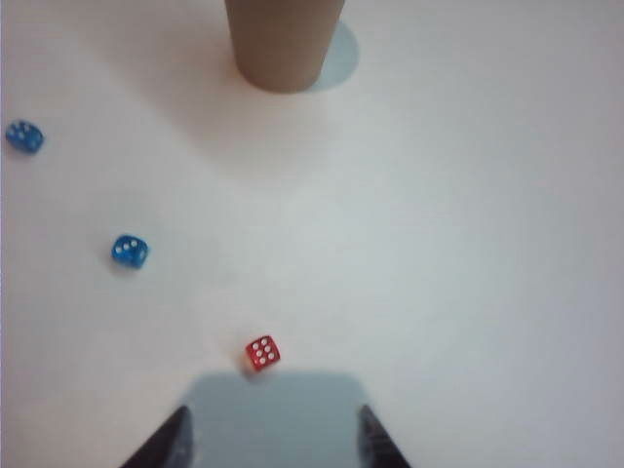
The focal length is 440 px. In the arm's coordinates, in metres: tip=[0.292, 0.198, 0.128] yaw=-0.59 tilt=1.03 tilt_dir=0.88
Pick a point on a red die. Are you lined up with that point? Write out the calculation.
Red die: pixel (260, 353)
Spot straight below the gripper: (254, 431)
Gap right in the picture ≈ 0.000 m
Gap up in the picture ≈ 0.029 m
Picture right, in the arm's axes = (cos(yaw), sin(yaw)) = (cos(-0.59), sin(-0.59)) = (0.831, -0.556)
Picture up, in the arm's axes = (-sin(yaw), cos(yaw)) = (0.556, 0.831)
Move = gap right × picture right + gap up × picture up = 0.000 × (0.831, -0.556) + 0.029 × (0.556, 0.831) = (0.016, 0.024) m
Target = tip + move = (0.292, 0.198) + (0.016, 0.024) = (0.308, 0.222) m
Length of the move = √(0.016² + 0.024²) = 0.029 m
Lined up (within 0.02 m)? 0.029 ≥ 0.02, so no
